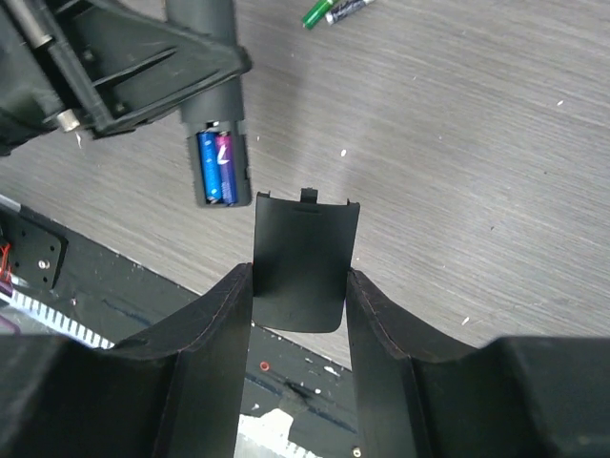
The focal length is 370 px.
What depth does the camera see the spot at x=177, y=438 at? Roughly 6.5 centimeters from the viewpoint.
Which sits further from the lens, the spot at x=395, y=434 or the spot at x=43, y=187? The farther one is the spot at x=43, y=187.
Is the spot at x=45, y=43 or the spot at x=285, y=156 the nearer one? It looks like the spot at x=45, y=43 is nearer.
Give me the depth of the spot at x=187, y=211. Roughly 37.4 centimeters from the viewpoint.
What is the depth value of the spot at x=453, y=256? Estimated at 32.5 centimeters.
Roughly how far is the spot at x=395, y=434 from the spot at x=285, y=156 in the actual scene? Best guess: 29.3 centimeters.
